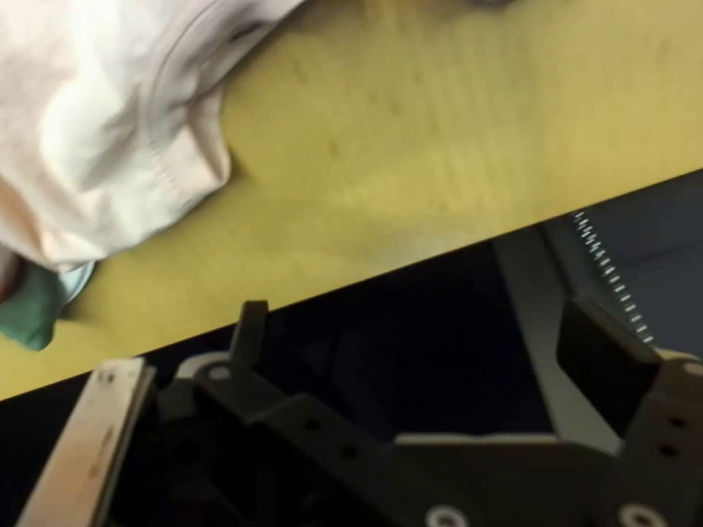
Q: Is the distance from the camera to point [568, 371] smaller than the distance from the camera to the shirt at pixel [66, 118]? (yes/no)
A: Yes.
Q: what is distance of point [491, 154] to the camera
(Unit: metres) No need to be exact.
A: 0.26m.
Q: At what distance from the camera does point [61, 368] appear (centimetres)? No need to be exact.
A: 37cm.
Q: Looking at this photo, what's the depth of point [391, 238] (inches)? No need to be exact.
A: 12in.
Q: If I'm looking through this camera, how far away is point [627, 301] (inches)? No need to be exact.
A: 11in.
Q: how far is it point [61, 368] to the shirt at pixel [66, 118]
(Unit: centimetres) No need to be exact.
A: 24cm.
